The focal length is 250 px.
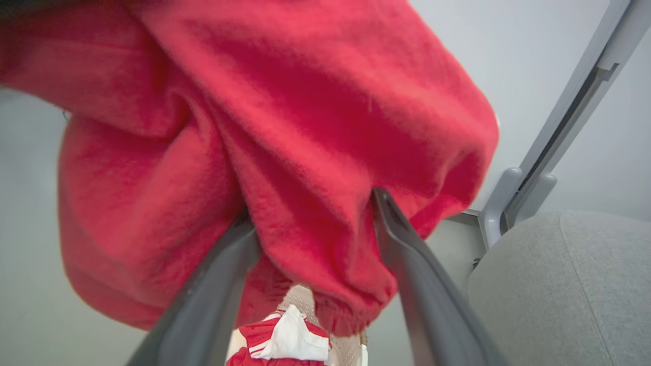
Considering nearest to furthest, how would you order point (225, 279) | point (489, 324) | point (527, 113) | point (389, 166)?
point (225, 279)
point (389, 166)
point (489, 324)
point (527, 113)

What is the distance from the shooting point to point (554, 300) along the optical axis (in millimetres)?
270

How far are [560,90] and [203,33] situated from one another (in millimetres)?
678

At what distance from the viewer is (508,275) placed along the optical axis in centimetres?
35.8

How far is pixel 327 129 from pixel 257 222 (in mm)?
37

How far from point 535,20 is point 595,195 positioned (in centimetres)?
45.9

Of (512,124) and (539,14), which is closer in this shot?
(539,14)

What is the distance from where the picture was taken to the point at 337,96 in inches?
2.91

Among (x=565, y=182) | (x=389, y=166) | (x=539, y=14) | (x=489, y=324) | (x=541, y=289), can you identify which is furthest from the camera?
(x=565, y=182)

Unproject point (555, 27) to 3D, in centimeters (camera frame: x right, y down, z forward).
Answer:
(42.8, -28.5, 42.4)

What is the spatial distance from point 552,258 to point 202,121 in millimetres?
422

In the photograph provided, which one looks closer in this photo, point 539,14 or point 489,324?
point 489,324

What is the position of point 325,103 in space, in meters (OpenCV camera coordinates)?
(0.001, -0.023, 0.074)

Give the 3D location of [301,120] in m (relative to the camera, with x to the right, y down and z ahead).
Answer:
(-0.006, -0.018, 0.074)

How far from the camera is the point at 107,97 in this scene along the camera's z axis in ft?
0.22

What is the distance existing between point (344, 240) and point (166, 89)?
7.1cm

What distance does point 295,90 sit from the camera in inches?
2.85

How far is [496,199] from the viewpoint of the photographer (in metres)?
0.67

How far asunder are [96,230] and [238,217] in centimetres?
4.0

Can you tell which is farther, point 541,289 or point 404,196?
point 541,289

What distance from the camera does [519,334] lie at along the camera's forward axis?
0.29 metres

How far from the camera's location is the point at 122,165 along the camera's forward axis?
0.07 meters

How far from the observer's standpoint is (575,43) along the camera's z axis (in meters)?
0.43
